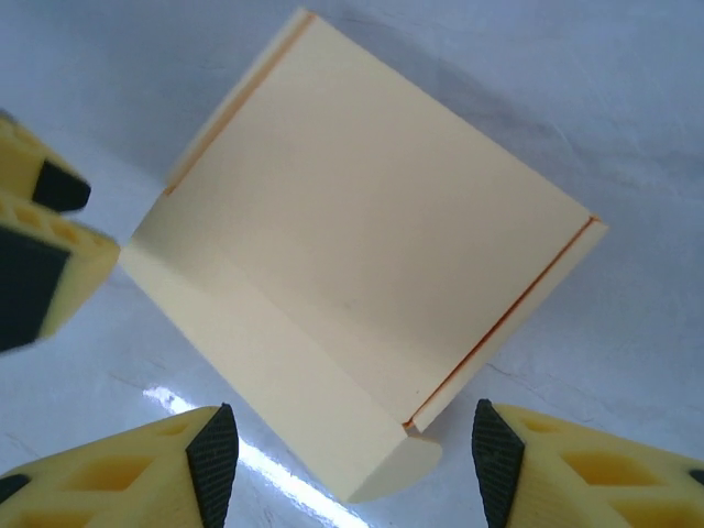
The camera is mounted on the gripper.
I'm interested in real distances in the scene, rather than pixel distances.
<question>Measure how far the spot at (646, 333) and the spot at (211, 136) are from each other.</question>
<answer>Just about 20.5 centimeters.</answer>
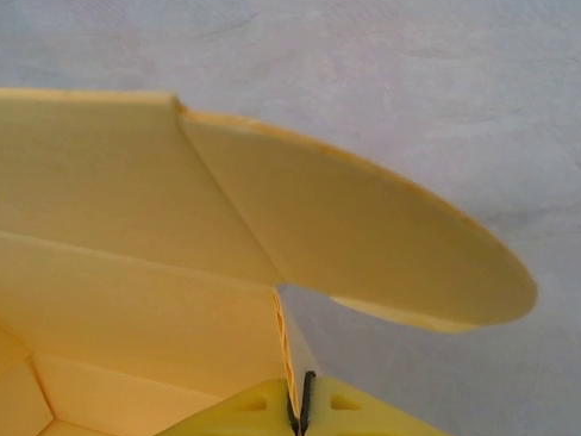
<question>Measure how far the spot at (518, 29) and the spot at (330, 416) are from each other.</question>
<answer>Just about 33.9 centimeters.</answer>
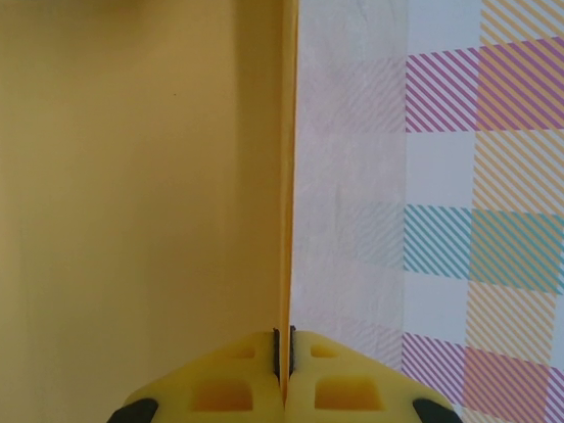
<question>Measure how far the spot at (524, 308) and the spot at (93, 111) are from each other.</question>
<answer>Just about 47.9 centimeters.</answer>
